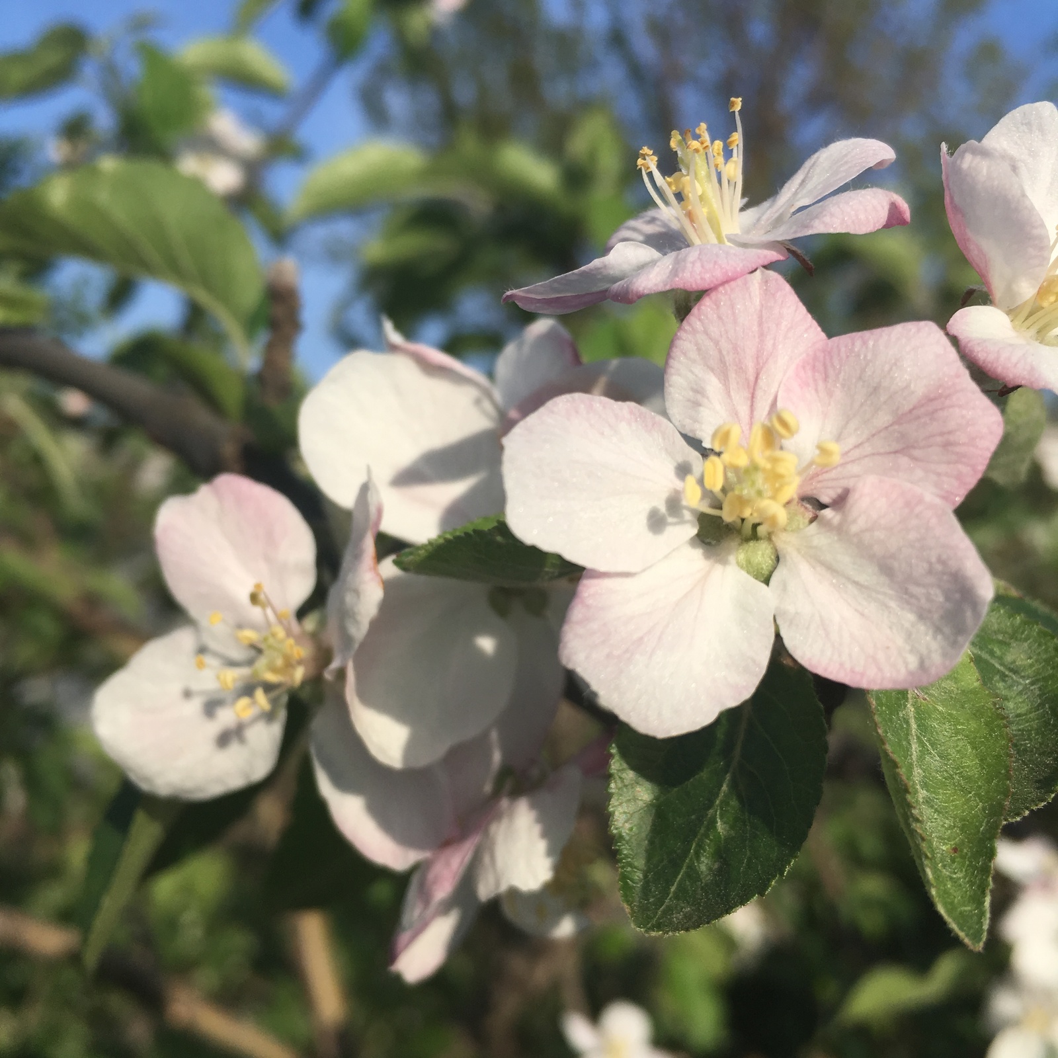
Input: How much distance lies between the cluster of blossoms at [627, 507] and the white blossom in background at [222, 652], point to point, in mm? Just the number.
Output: 56
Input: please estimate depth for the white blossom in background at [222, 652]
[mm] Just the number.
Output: 149
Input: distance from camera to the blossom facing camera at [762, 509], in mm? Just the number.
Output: 115
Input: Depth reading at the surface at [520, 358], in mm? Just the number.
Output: 141
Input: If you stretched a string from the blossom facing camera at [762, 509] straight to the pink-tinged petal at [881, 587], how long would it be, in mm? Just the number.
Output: 12
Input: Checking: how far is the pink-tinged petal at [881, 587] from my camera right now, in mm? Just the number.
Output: 108
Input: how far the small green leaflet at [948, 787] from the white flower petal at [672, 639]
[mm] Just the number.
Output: 24
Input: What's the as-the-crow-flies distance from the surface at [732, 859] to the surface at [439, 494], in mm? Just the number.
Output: 49
